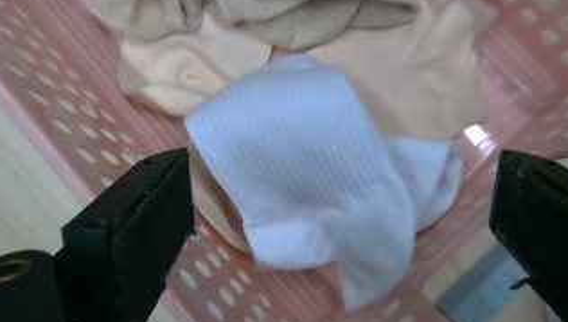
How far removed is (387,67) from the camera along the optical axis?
0.208m

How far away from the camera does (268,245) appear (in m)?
0.180

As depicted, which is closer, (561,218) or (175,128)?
(561,218)

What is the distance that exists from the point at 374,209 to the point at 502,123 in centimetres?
9.9

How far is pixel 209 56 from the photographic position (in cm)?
21.2

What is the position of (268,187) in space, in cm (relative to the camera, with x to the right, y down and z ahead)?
(-0.6, 1.2, 17.2)

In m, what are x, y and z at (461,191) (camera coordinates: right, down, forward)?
(0.091, 0.016, 0.195)

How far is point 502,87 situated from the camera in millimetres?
205

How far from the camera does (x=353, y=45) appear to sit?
0.692 ft

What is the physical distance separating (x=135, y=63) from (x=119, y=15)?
0.089 feet

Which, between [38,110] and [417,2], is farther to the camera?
[417,2]

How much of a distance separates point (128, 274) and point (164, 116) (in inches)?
6.28

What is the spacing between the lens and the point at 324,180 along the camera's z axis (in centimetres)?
16.7

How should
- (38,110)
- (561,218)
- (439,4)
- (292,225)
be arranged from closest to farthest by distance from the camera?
(561,218), (38,110), (292,225), (439,4)

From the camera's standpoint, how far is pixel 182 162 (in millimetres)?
93

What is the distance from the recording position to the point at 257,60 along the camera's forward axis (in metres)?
0.213

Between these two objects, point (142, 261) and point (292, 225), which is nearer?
point (142, 261)

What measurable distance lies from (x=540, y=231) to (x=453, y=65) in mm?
145

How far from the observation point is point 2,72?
14.6 centimetres

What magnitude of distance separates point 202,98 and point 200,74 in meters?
0.015

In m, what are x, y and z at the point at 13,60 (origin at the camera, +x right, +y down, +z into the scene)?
(-0.107, -0.040, 0.160)

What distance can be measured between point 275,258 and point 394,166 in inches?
2.69

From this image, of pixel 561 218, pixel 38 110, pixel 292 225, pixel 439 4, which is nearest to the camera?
pixel 561 218
